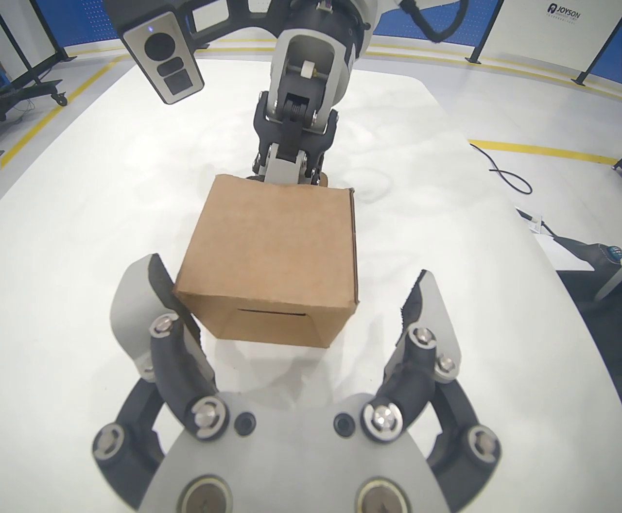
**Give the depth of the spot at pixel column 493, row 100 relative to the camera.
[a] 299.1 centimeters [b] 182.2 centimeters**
b

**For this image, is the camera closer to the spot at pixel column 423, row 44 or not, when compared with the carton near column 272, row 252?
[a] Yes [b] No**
b

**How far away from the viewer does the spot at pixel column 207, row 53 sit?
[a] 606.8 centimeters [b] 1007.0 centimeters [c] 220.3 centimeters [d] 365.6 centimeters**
c

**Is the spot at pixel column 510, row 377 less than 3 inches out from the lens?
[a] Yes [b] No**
b

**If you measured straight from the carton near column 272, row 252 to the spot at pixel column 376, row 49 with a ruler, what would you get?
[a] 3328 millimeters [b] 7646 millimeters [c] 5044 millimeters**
a

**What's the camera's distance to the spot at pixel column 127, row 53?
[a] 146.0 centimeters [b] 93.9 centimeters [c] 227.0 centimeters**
c

